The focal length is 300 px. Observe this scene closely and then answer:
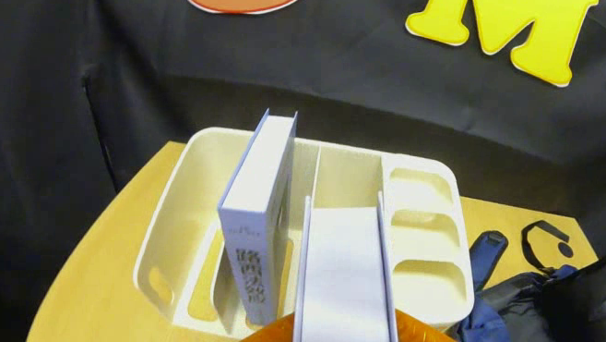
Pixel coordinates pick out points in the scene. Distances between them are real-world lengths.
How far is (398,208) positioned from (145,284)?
0.966 feet

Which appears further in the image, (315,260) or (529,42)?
(529,42)

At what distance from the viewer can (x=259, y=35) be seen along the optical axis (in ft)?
1.577

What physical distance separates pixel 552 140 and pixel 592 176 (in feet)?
0.636

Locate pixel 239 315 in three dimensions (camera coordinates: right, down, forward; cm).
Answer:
(-8.9, 20.5, 32.6)

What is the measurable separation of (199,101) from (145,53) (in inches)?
7.39

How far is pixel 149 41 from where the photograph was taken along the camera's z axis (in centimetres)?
49.9

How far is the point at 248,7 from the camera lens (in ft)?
1.478

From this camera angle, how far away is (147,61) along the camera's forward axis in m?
0.529

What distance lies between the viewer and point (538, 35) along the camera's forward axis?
0.344 meters

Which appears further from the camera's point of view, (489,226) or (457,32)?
(489,226)

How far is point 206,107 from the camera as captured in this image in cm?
58.4

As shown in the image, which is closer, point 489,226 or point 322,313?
point 322,313

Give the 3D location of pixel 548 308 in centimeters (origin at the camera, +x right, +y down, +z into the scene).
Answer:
(40.5, 25.9, 30.6)

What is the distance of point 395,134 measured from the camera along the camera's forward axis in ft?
1.750

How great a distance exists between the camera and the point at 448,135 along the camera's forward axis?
505 millimetres

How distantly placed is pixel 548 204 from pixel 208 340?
2.590 feet

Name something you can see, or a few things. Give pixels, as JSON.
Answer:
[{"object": "light wooden table", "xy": [92, 327]}]
